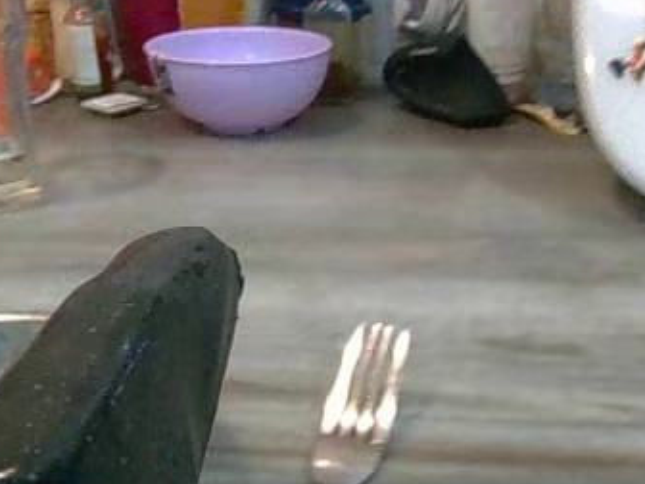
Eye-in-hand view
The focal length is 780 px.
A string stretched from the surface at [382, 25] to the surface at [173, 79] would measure 213 millimeters.
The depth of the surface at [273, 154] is 565 millimeters.
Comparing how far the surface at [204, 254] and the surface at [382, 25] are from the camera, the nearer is the surface at [204, 254].
